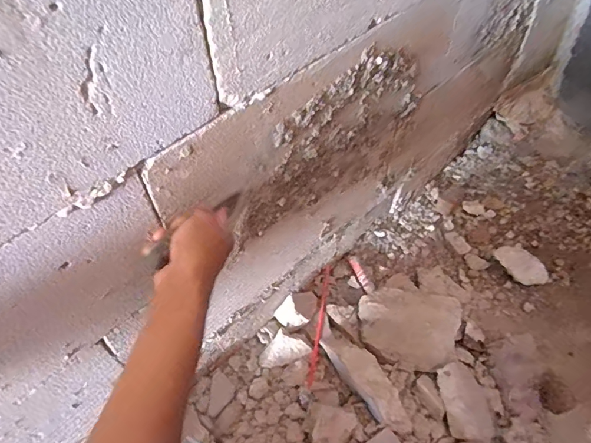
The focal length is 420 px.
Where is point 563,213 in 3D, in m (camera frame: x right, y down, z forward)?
(0.668, -0.020, 1.089)

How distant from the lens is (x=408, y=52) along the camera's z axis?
0.667 m

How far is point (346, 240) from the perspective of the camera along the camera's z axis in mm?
945

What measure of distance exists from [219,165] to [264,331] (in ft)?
1.541

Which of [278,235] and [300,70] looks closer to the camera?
[300,70]

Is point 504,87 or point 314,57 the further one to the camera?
point 504,87

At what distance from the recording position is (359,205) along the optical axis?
0.879 metres

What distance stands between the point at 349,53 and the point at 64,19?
1.196ft

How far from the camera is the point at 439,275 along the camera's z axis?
0.942 metres

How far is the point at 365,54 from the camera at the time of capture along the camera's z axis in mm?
585

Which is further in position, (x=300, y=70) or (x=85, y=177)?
(x=300, y=70)

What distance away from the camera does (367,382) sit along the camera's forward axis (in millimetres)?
732

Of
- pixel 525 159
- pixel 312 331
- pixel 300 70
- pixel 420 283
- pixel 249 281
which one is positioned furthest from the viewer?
pixel 525 159

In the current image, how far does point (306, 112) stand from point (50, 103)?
1.050 feet

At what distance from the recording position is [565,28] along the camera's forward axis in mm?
1099

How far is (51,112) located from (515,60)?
43.36 inches

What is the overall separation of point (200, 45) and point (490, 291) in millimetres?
842

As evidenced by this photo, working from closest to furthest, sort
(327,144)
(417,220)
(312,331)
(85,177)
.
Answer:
(85,177)
(327,144)
(312,331)
(417,220)

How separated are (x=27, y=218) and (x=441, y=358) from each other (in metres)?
0.735

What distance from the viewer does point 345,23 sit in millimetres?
519

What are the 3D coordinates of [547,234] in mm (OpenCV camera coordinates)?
(613, 32, 1061)

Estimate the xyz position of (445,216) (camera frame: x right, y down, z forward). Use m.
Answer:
(0.378, -0.013, 1.089)

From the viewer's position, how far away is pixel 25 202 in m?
0.346
